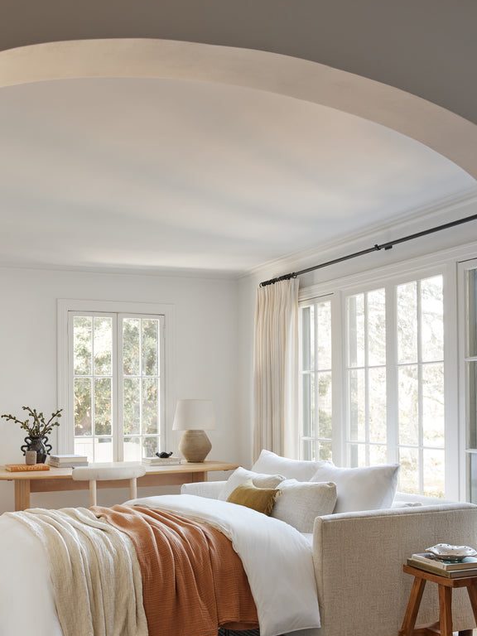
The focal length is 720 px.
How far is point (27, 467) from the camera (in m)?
5.812
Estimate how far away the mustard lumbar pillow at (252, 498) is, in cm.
447.3
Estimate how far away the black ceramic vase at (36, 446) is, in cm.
617.6
